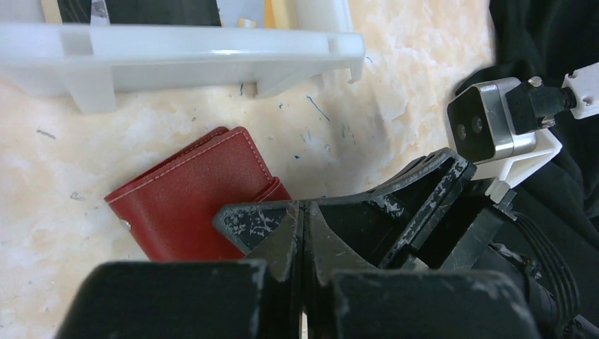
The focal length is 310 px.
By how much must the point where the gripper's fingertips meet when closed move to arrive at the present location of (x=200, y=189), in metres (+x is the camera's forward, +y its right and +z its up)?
(0.015, -0.056, 0.009)

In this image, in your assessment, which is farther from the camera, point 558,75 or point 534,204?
point 558,75

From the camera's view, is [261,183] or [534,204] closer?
[261,183]

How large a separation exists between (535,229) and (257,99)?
160 millimetres

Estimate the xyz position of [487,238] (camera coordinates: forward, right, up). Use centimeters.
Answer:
(12.4, 7.5, -2.8)

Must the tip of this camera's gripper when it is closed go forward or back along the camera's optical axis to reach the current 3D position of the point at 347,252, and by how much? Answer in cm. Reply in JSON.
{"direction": "back", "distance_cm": 6.0}

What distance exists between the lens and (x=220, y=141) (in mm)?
169

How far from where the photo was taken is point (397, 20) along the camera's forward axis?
0.260 m

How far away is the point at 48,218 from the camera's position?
5.49 inches

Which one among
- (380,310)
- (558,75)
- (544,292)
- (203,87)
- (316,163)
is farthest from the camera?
(558,75)

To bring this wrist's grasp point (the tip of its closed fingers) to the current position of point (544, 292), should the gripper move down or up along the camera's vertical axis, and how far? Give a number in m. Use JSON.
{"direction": "down", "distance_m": 0.037}

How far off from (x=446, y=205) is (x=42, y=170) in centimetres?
18.6

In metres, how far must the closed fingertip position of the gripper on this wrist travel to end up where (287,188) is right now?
0.055

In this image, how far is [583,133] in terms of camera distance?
30.3cm

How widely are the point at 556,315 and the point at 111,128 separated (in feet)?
0.737

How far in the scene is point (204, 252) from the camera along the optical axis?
16.4 centimetres

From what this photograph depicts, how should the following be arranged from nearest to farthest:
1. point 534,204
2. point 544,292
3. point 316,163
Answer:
point 544,292
point 316,163
point 534,204

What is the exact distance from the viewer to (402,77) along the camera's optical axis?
0.857ft

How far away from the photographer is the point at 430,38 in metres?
0.281

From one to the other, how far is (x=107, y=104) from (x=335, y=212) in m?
0.117

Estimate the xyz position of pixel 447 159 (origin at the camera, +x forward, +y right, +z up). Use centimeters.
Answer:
(14.2, 6.7, 0.5)

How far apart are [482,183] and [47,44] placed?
0.158 meters

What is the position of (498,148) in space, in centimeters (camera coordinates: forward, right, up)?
(15.1, 9.7, 1.0)

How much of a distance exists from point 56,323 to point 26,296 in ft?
0.059

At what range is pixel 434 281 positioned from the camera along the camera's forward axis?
0.033 metres

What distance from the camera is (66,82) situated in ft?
0.332
